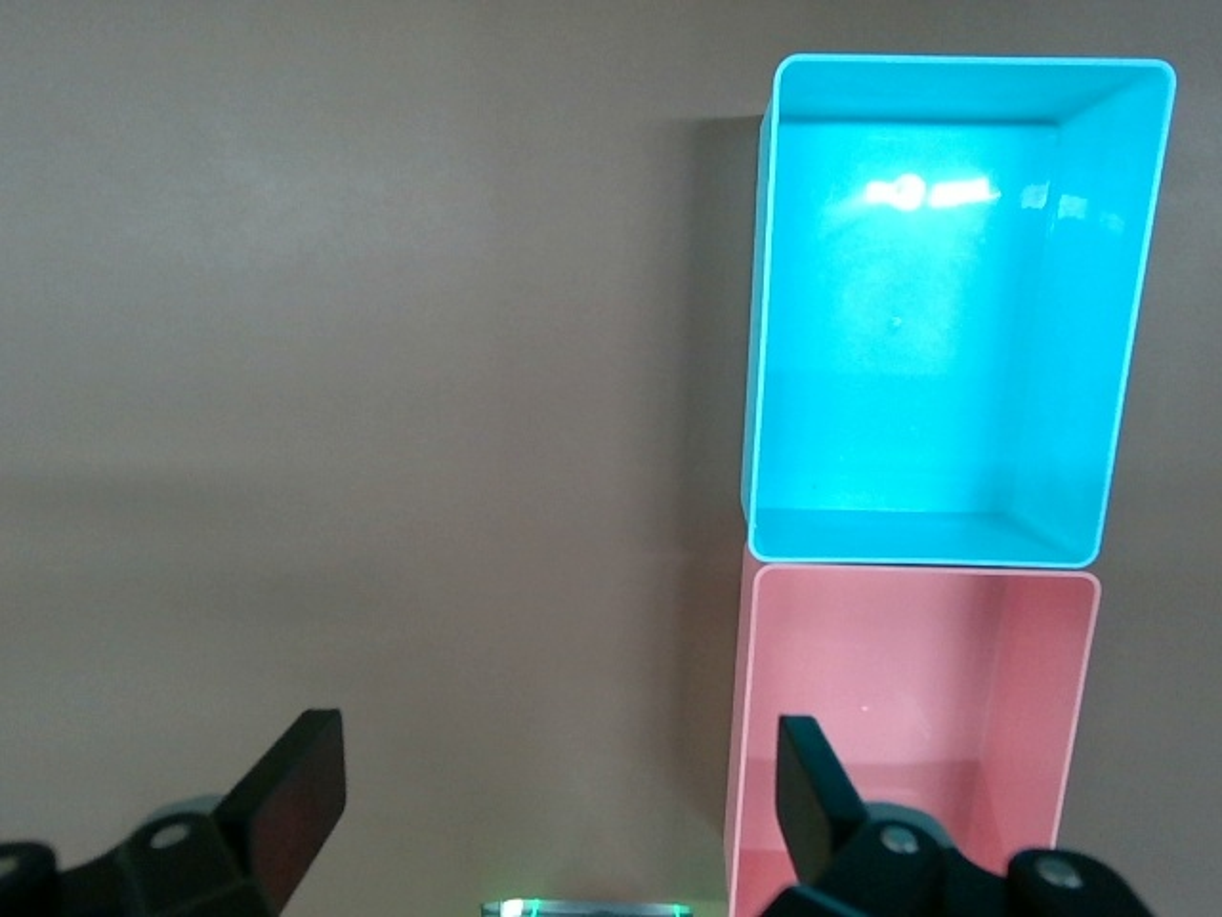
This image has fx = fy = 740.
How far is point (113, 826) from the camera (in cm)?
67.2
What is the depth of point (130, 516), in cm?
61.1
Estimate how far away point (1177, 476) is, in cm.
58.8
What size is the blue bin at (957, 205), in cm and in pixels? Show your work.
Physical span: about 32.3 cm
Edges: (943, 562), (970, 58)
Apparent span = sqrt((970 - 943)^2 + (562 - 58)^2) = 505 px
